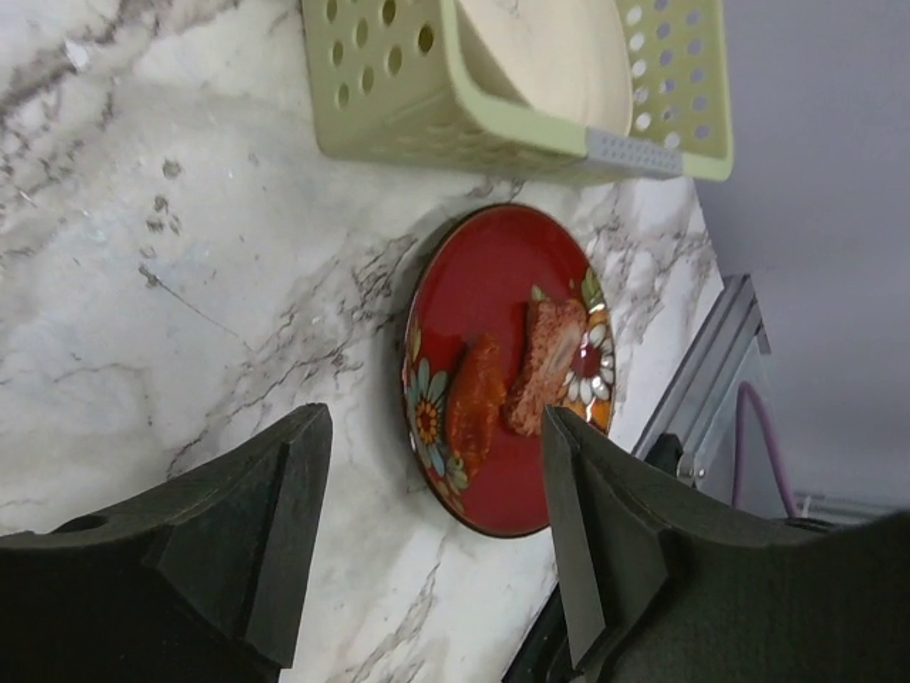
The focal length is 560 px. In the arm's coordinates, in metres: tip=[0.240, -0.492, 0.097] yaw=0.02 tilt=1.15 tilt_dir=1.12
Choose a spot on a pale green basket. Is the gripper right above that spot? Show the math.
Pale green basket: at (395, 96)
Going straight down, the gripper lands at: (288, 412)
Gap right in the picture ≈ 0.001 m
Gap up in the picture ≈ 0.098 m
Picture right, in the arm's axes = (cos(yaw), sin(yaw)) = (cos(0.02), sin(0.02)) = (1.000, 0.020)
Picture up, in the arm's axes = (-sin(yaw), cos(yaw)) = (-0.020, 1.000)
Move = gap right × picture right + gap up × picture up = 0.001 × (1.000, 0.020) + 0.098 × (-0.020, 1.000) = (-0.001, 0.098) m
Target = tip + move = (0.240, -0.492) + (-0.001, 0.098) = (0.239, -0.394) m
Length of the move = √((-0.001)² + 0.098²) = 0.098 m
Lined up (within 0.02 m)? 0.098 ≥ 0.02, so no
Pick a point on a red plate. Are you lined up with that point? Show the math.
Red plate: at (509, 255)
Going straight down, the gripper lands at: (288, 412)
Gap right in the picture ≈ 0.113 m
Gap up in the picture ≈ 0.076 m
Picture right, in the arm's axes = (cos(yaw), sin(yaw)) = (cos(0.02), sin(0.02)) = (1.000, 0.020)
Picture up, in the arm's axes = (-sin(yaw), cos(yaw)) = (-0.020, 1.000)
Move = gap right × picture right + gap up × picture up = 0.113 × (1.000, 0.020) + 0.076 × (-0.020, 1.000) = (0.111, 0.078) m
Target = tip + move = (0.240, -0.492) + (0.111, 0.078) = (0.351, -0.414) m
Length of the move = √(0.111² + 0.078²) = 0.136 m
Lined up (within 0.02 m)? 0.136 ≥ 0.02, so no
